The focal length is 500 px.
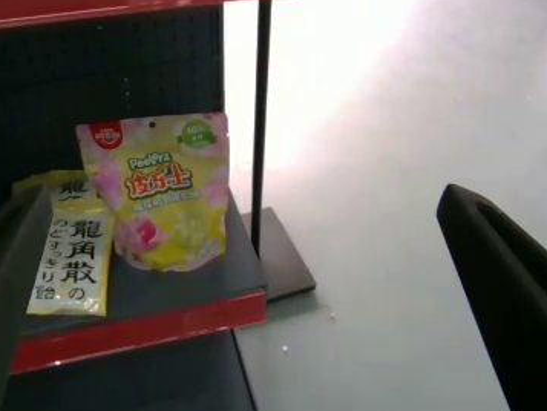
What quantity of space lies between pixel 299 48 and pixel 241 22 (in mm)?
300

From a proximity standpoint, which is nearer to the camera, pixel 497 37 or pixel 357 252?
pixel 357 252

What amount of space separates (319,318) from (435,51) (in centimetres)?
135.3

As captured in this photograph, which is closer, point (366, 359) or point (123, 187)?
point (123, 187)

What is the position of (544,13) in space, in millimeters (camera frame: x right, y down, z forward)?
(1173, -841, 2419)

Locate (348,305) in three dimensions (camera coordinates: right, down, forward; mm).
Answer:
(181, 248, 1266)

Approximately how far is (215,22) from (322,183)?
0.893 metres

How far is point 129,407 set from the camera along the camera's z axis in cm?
93.8

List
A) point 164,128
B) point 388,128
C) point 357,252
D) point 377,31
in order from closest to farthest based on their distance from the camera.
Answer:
1. point 164,128
2. point 357,252
3. point 388,128
4. point 377,31

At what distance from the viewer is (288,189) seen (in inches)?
59.79

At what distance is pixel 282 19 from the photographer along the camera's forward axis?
7.155 ft

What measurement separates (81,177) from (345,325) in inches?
28.92

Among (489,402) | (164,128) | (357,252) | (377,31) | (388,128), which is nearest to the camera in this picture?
(164,128)

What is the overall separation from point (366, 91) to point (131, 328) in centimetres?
148.6

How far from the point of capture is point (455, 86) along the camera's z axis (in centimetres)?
197.1

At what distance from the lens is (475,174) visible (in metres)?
1.676

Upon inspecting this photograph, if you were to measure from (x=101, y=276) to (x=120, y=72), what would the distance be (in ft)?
0.980

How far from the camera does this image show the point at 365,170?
5.285 ft

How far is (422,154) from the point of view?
1701 mm

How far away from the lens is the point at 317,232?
1.419m

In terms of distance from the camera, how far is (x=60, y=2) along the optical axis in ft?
1.031

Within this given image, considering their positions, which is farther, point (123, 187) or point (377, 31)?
point (377, 31)

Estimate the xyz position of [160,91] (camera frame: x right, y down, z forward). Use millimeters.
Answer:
(-171, -172, 753)
